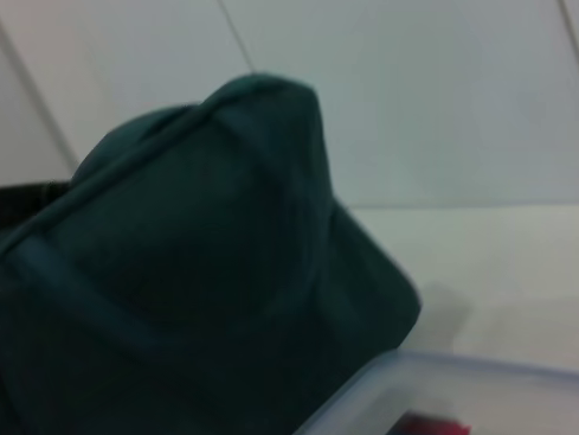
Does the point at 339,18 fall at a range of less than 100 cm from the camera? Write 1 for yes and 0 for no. 1
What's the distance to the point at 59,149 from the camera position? 151 cm
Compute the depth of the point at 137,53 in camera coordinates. 99 cm
